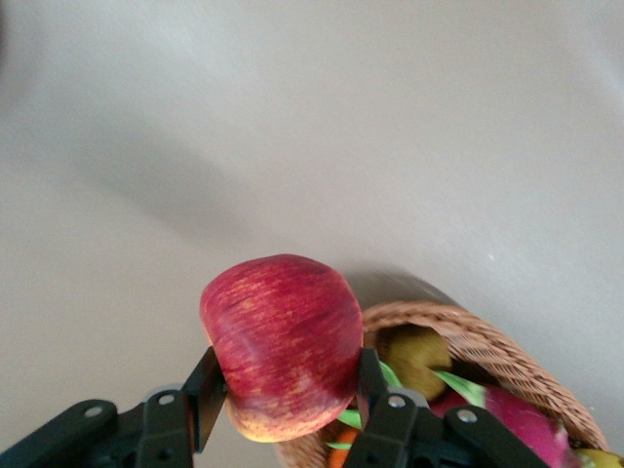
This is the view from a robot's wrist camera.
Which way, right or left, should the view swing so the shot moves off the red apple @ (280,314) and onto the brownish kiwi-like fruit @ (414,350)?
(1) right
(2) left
(1)
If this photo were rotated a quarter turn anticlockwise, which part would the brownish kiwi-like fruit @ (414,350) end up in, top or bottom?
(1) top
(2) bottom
(1)
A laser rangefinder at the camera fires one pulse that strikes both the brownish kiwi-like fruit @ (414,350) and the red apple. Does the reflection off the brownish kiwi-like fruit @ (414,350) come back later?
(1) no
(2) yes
(2)
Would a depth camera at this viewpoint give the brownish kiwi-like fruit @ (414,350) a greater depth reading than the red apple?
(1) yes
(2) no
(1)
